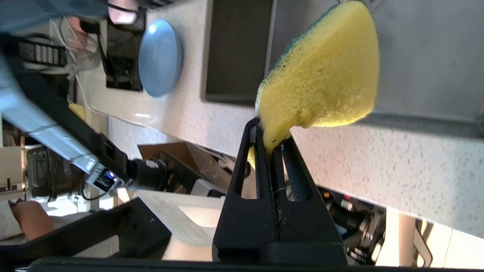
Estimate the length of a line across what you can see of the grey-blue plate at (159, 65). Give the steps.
Actual size ~ 19.7 cm
Edges: (155, 97), (165, 19)
Size in the image = sqrt((165 - 155)**2 + (97 - 19)**2) = 79 px
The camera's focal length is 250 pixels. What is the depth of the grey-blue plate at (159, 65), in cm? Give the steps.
Depth = focal length * actual size / size in the image = 250 * 19.7 / 79 = 62.3 cm
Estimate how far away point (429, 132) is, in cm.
28.7
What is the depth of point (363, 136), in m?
0.326
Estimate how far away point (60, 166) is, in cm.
112.5
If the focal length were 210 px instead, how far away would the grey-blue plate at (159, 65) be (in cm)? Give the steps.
Depth = focal length * actual size / size in the image = 210 * 19.7 / 79 = 52.4 cm
